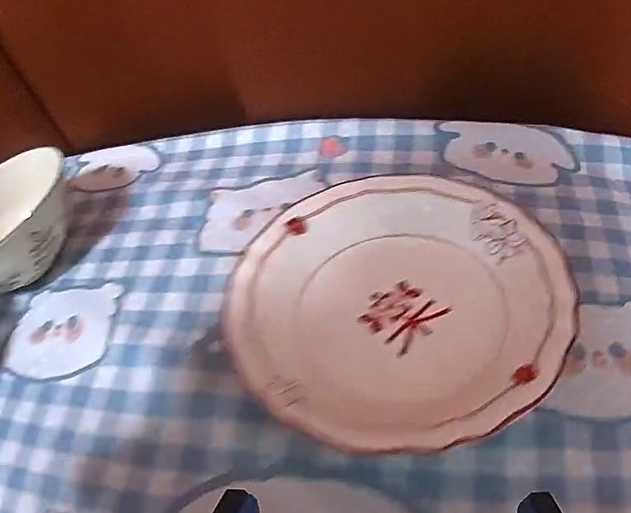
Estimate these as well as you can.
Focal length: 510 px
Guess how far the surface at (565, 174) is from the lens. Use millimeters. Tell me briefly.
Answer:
The camera is 343 millimeters from the surface at (565, 174).
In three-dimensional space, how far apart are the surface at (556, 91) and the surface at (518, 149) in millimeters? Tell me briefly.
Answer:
The distance is about 60 millimeters.
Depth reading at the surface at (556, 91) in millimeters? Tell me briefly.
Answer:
357 millimeters or so.
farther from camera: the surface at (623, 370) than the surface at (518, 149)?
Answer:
Nope
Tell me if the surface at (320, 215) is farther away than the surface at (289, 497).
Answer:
Yep
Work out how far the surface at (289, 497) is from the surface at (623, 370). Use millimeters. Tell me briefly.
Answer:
Approximately 185 millimeters.
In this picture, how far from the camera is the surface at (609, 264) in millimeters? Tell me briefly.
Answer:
I'd say 280 millimeters.
